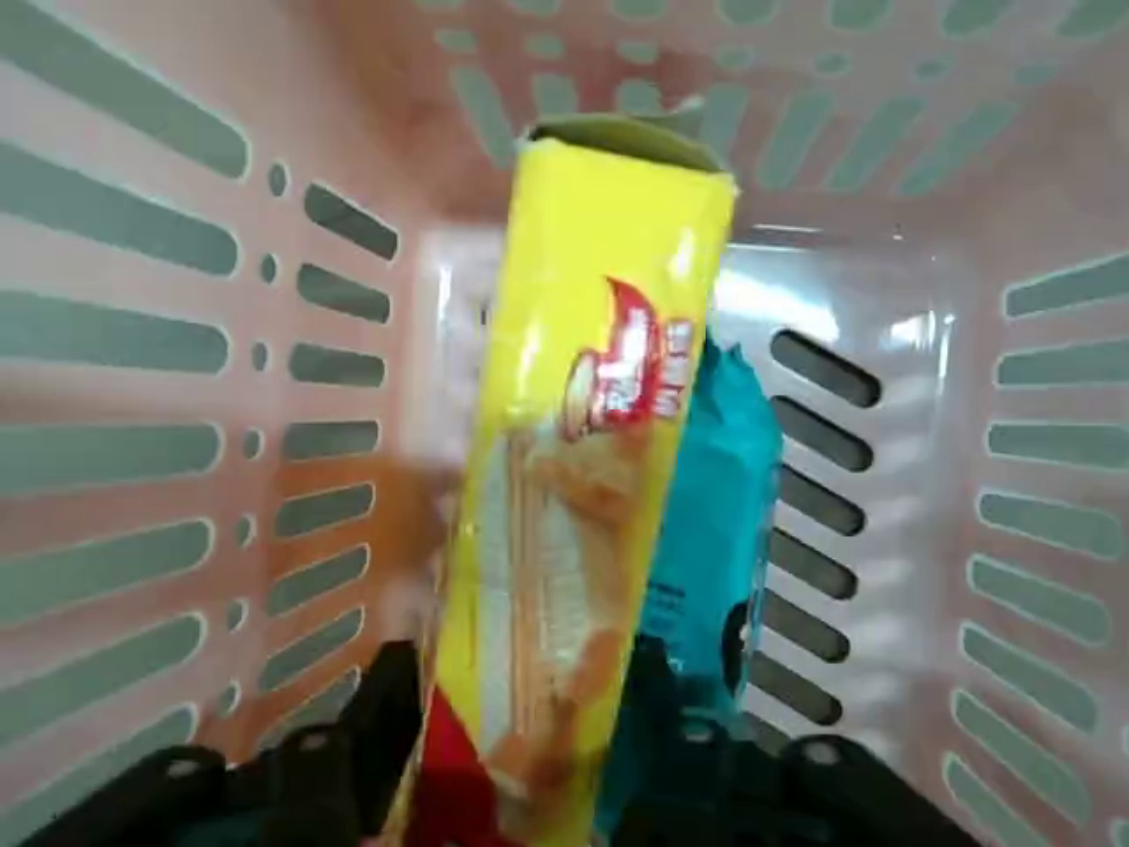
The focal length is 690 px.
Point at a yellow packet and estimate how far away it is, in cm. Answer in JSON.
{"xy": [583, 442], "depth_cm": 9.9}
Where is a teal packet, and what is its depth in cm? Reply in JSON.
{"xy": [727, 475], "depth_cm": 14.7}
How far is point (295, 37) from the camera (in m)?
0.11
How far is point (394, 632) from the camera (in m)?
0.20
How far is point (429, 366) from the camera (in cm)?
19.5
